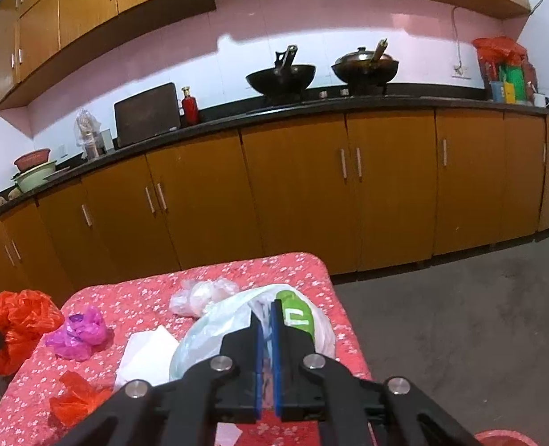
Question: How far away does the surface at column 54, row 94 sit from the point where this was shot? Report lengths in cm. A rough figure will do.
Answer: I'd say 135 cm.

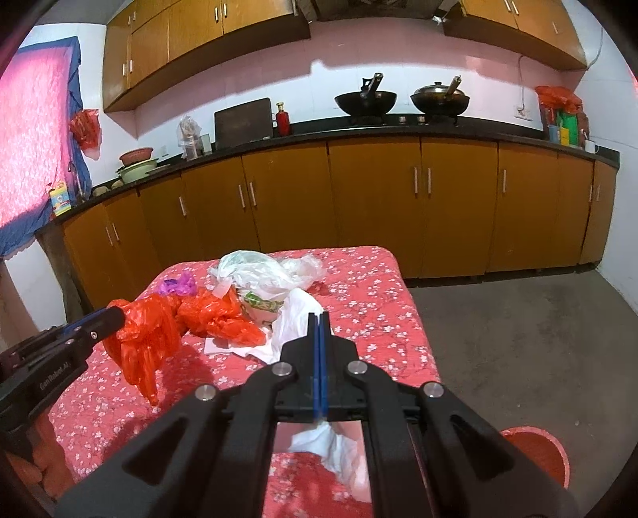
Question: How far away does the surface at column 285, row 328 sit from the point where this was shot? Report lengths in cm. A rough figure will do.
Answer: I'd say 16 cm.

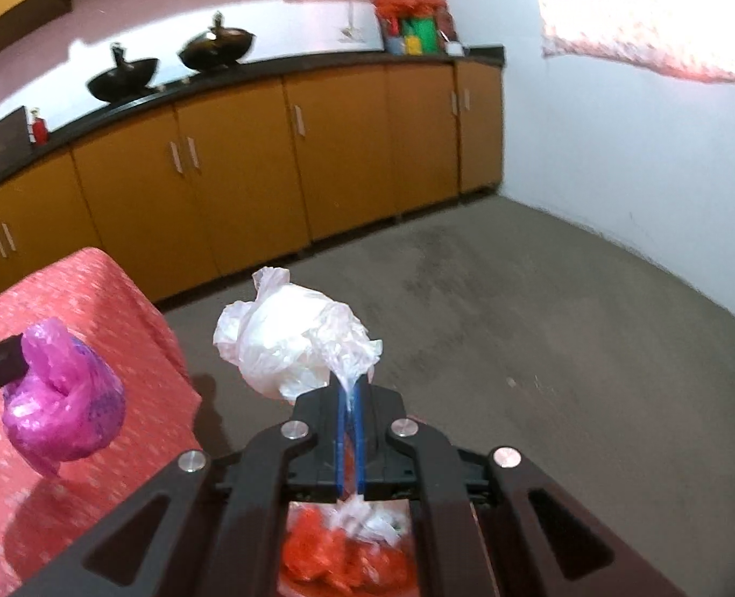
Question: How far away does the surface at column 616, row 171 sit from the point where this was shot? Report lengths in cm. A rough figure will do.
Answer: I'd say 108 cm.

